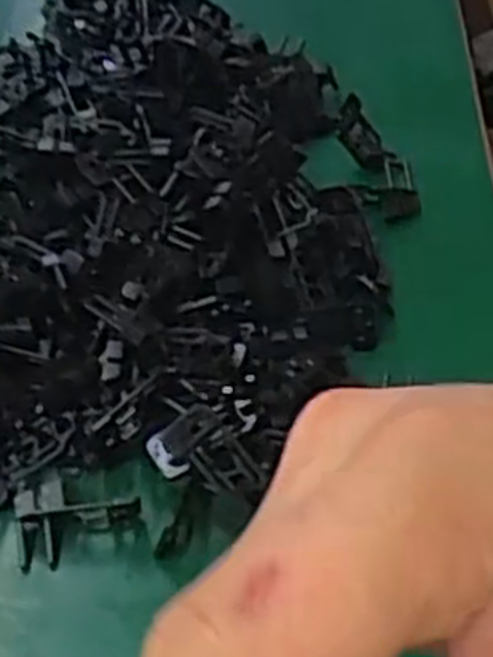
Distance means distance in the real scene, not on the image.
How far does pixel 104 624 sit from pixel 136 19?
12.52 inches

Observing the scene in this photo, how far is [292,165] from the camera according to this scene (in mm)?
463

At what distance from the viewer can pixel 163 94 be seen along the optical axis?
1.655 feet

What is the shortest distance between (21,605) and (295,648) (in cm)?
22.4

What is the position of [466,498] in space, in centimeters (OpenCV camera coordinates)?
(3.0, 2.3, 14.1)

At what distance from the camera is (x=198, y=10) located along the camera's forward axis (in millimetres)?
545

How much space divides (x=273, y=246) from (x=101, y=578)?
0.558 feet

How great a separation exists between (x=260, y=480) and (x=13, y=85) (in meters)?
0.26

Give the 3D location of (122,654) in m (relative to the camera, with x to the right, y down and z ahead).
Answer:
(-0.039, 0.101, 0.316)

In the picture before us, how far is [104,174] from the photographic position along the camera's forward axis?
0.47 m

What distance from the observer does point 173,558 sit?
0.35 metres

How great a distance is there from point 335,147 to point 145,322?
0.596 feet

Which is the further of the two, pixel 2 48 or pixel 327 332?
pixel 2 48

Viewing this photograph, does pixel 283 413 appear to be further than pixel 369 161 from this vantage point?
No

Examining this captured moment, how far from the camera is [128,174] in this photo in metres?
0.47

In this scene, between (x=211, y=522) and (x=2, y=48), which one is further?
(x=2, y=48)

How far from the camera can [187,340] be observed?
38.5cm

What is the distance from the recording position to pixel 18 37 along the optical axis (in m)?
0.56

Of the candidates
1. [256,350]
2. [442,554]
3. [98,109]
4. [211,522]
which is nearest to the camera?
[442,554]

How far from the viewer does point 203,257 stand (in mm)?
434

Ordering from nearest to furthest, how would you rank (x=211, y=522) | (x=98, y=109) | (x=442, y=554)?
1. (x=442, y=554)
2. (x=211, y=522)
3. (x=98, y=109)

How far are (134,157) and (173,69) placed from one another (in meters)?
0.06

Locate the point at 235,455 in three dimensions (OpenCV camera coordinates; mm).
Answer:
(-4, 43, 358)
